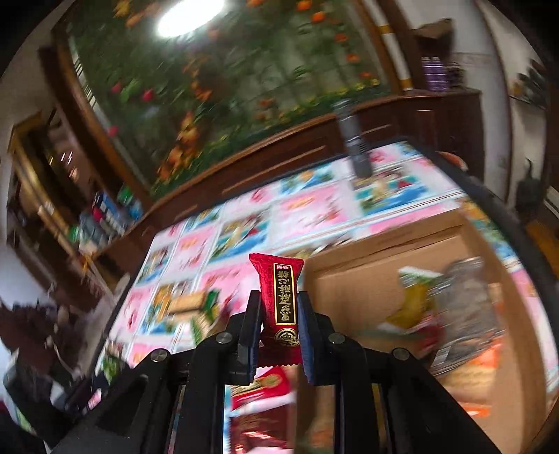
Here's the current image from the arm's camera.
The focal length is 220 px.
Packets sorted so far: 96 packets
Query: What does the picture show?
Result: A gripper holds a red packet above a table with a colourful cloth, beside a cardboard box with several packaged items in it.
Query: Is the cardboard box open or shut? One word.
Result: Open
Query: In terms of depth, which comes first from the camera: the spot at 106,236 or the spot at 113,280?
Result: spot at 106,236
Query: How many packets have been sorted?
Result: 96 packets have been sorted so far.
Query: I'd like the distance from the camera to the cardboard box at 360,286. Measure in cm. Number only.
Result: 21.8
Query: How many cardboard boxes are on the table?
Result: Just one
